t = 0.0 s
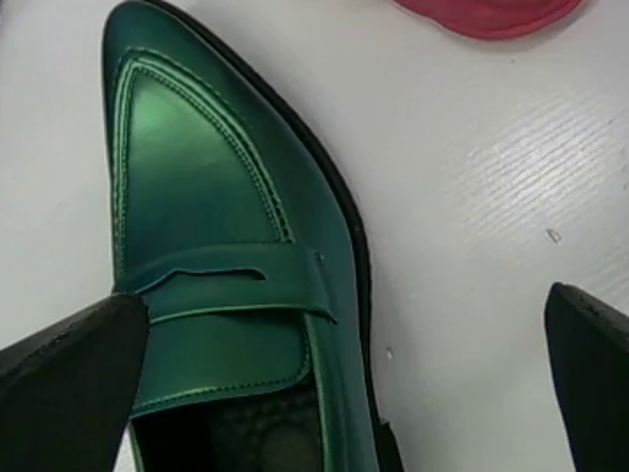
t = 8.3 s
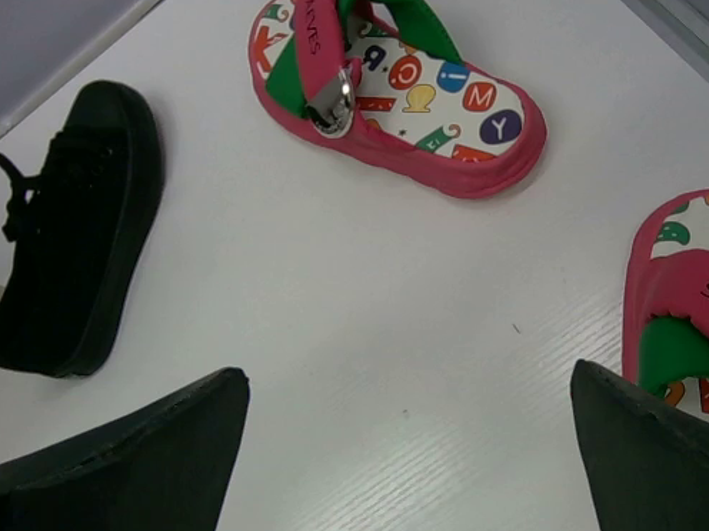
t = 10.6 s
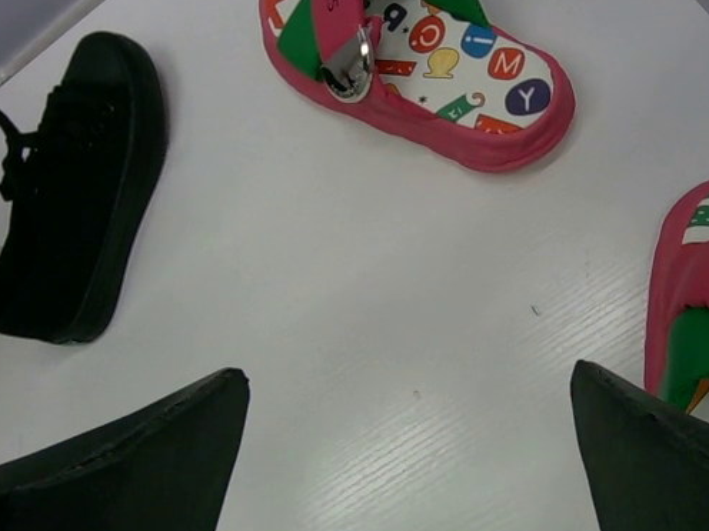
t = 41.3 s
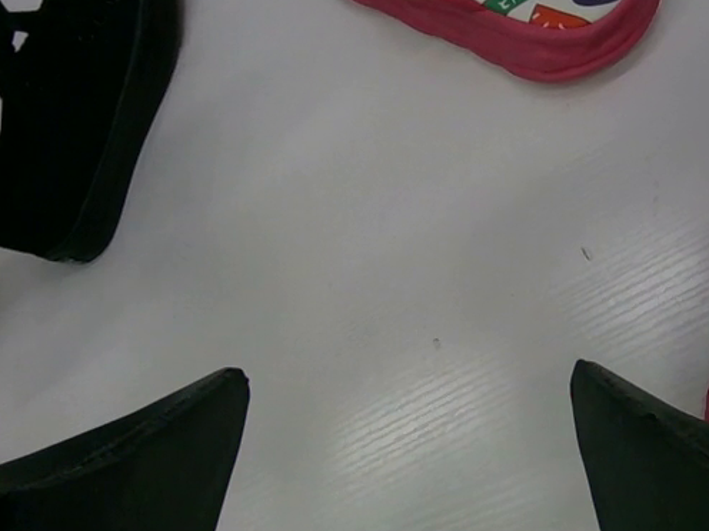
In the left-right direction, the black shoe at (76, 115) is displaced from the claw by 22.0 centimetres to the left.
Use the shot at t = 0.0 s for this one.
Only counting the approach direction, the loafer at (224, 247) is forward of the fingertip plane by 8.5 centimetres.
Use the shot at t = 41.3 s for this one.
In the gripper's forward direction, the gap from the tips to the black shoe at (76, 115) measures 24.5 centimetres.
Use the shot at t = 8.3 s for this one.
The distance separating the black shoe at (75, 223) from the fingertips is 39.3 centimetres.
